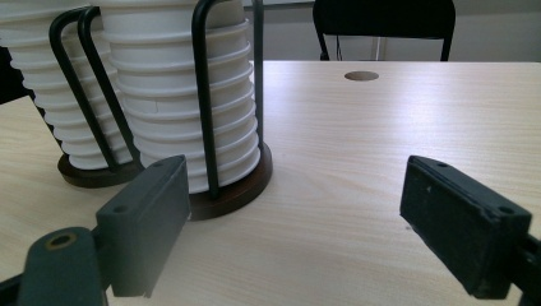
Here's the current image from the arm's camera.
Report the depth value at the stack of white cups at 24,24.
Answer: 6.7 in
